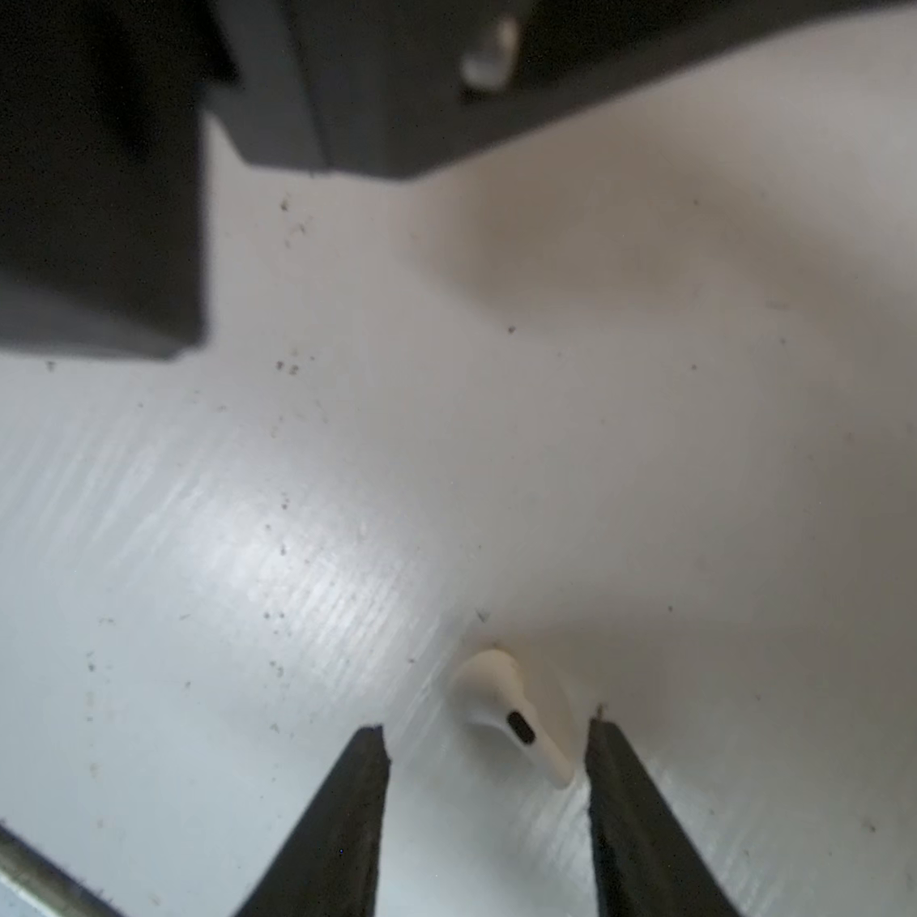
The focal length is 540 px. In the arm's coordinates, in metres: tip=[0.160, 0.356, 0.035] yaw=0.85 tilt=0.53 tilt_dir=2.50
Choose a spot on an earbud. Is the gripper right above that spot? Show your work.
Earbud: pixel (490, 679)
Spot straight below the gripper: (485, 707)
Gap right in the image ~ 0.001 m
Gap up in the image ~ 0.006 m
Image right, in the arm's axes = (cos(yaw), sin(yaw)) = (cos(0.85), sin(0.85)) = (0.660, 0.751)
Image up, in the arm's axes = (-sin(yaw), cos(yaw)) = (-0.751, 0.660)
Move = gap right * image right + gap up * image up = 0.001 * (0.660, 0.751) + 0.006 * (-0.751, 0.660) = (-0.004, 0.005) m
Goal = tip + move = (0.160, 0.356) + (-0.004, 0.005) = (0.156, 0.361) m
Distance to move = sqrt((-0.004)**2 + 0.005**2) = 0.006 m
Lined up (within 0.02 m)? 0.006 < 0.02, so yes
